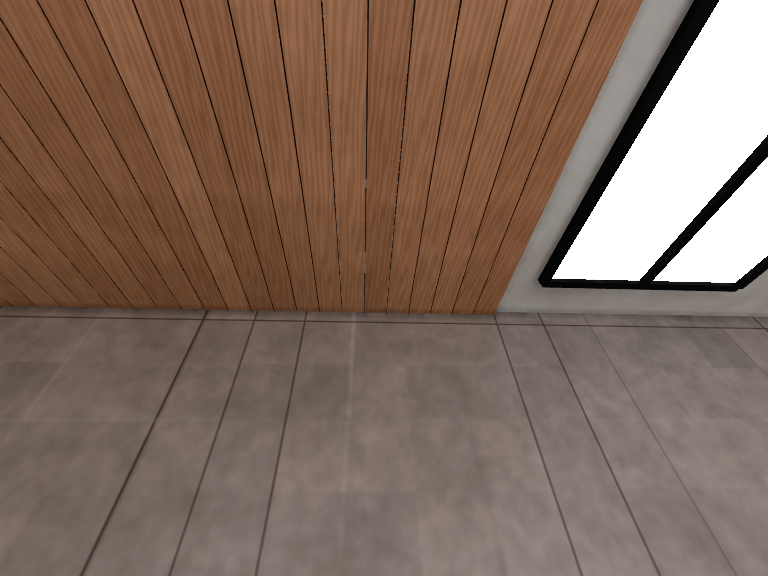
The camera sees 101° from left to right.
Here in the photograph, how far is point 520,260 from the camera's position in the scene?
1.751 meters

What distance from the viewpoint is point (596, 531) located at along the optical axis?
1277 millimetres

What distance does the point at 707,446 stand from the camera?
153.6 cm

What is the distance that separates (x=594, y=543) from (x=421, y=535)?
0.685m

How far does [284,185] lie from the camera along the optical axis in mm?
1377

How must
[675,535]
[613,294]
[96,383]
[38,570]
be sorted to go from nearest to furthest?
[38,570] < [675,535] < [96,383] < [613,294]

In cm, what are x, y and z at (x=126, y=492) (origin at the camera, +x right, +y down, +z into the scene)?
(-104.4, 82.9, 128.5)

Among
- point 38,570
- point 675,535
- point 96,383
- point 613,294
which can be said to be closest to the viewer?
point 38,570

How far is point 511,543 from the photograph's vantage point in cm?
123.6

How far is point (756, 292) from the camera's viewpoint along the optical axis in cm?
198.4

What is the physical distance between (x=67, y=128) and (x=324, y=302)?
1306 millimetres

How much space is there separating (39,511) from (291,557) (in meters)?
1.003

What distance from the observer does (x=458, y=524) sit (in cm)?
127.0

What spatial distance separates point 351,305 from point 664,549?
1.747 m

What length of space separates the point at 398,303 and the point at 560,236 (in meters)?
0.952

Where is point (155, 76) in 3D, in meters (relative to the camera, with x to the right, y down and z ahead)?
(-0.780, -0.722, 1.081)

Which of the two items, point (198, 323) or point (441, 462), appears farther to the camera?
point (198, 323)

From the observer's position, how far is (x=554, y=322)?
203.2 centimetres

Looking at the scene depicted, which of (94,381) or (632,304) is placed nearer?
(94,381)

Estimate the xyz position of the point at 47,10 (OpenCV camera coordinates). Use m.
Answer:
(-1.014, -0.837, 0.956)

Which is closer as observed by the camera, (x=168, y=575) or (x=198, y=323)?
(x=168, y=575)

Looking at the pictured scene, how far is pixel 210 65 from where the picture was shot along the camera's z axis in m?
1.062

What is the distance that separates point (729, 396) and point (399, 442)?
183.6 centimetres
